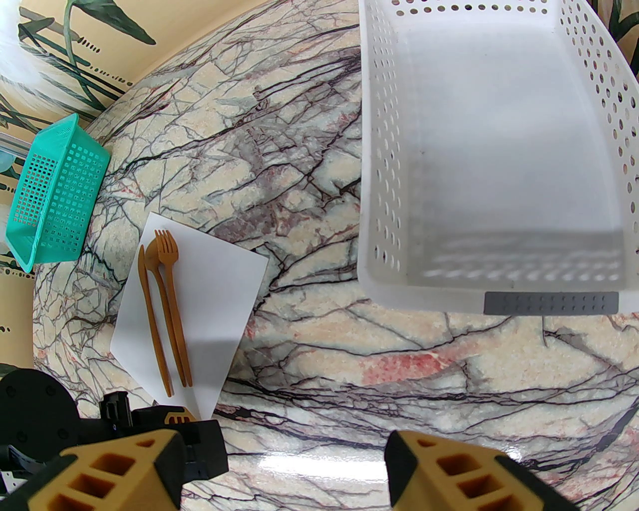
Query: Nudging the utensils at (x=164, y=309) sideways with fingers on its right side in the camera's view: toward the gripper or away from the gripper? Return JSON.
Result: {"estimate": "away from the gripper"}
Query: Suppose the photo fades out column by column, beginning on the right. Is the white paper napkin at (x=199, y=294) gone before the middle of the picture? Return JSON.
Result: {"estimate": "no"}
